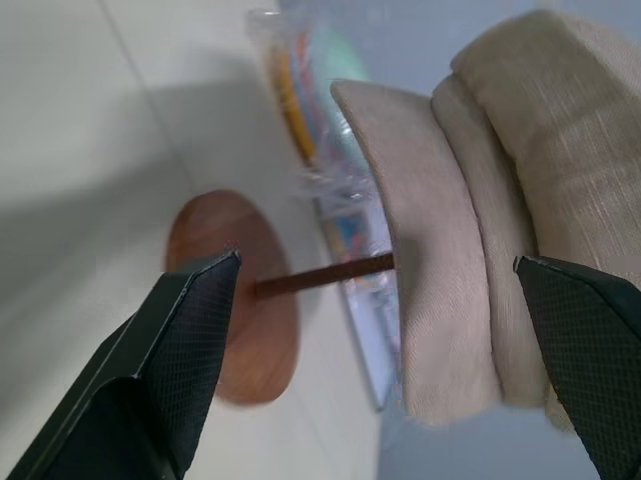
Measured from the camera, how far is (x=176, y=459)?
0.220ft

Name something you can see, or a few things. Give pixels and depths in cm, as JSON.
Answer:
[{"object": "thin rod", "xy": [323, 274], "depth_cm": 25.1}]

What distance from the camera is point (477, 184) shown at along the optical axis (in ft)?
0.560

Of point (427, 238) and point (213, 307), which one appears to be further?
point (427, 238)

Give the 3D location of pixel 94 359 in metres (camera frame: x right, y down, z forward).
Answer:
(-0.034, 0.019, 0.061)

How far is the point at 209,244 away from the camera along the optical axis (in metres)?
0.235

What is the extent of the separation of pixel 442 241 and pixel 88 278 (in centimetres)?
14.0

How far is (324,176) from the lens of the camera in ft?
1.343

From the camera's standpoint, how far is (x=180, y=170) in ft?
0.772

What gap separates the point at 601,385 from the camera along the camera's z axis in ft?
0.232

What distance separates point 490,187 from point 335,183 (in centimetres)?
25.0

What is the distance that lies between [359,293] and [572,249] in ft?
1.103

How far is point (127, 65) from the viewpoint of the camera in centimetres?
21.4

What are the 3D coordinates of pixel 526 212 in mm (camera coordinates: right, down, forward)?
(89, -12, 166)

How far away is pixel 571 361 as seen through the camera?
3.14 inches

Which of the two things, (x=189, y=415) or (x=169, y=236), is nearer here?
(x=189, y=415)

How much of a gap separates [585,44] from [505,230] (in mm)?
77
